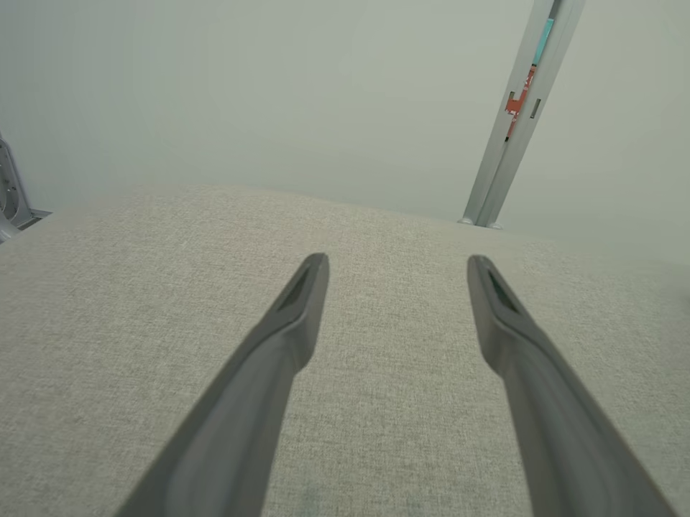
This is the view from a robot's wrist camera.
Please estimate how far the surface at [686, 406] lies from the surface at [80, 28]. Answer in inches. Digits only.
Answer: 38.3
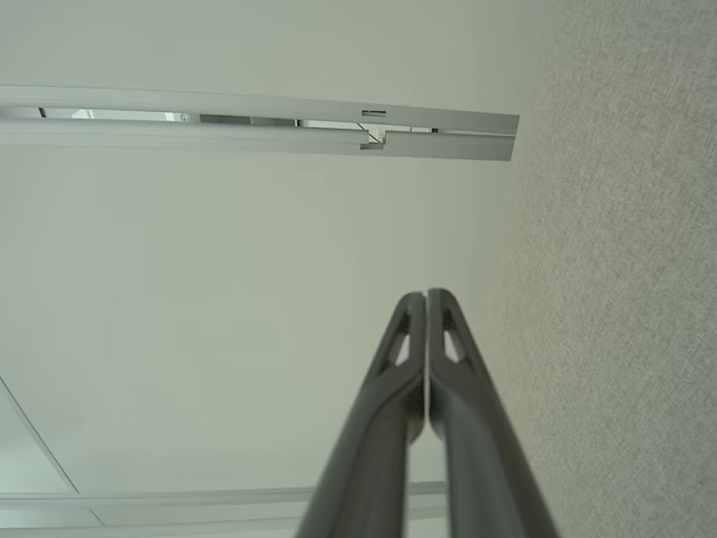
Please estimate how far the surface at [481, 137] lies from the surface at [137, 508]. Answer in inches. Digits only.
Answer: 51.8
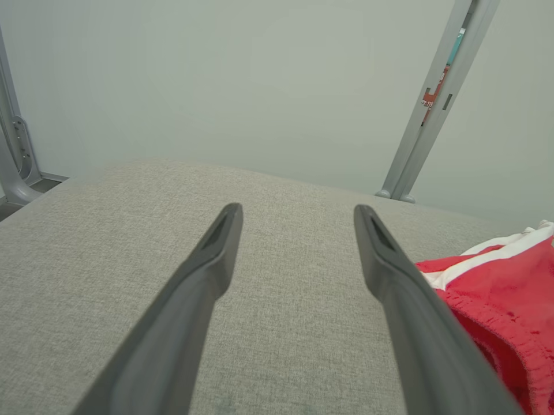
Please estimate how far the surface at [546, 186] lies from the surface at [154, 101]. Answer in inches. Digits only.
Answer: 39.3
